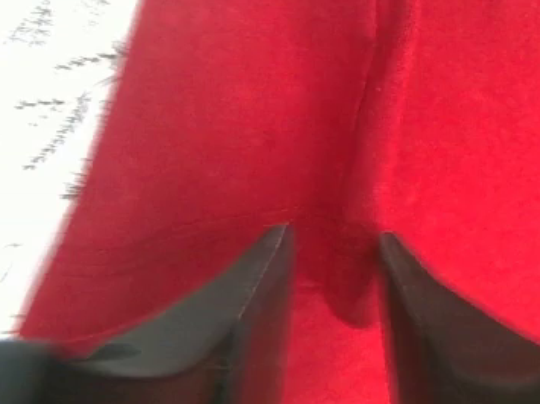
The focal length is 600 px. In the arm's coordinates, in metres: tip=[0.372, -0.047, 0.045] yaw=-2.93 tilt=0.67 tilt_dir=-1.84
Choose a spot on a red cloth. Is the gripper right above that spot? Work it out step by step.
Red cloth: pixel (519, 35)
Where the gripper would land: (297, 202)
Error right in the picture ≈ 0.071 m
Error up in the picture ≈ 0.046 m
Picture right, in the arm's axes = (cos(yaw), sin(yaw)) = (cos(-2.93), sin(-2.93)) = (-0.978, -0.210)
Picture up, in the arm's axes = (-sin(yaw), cos(yaw)) = (0.210, -0.978)
Move = error right × picture right + error up × picture up = 0.071 × (-0.978, -0.210) + 0.046 × (0.210, -0.978) = (-0.060, -0.060) m
Target = tip + move = (0.372, -0.047) + (-0.060, -0.060) = (0.312, -0.107) m
Length of the move = √((-0.060)² + (-0.060)²) = 0.085 m
Lined up (within 0.02 m)? 0.085 ≥ 0.02, so no
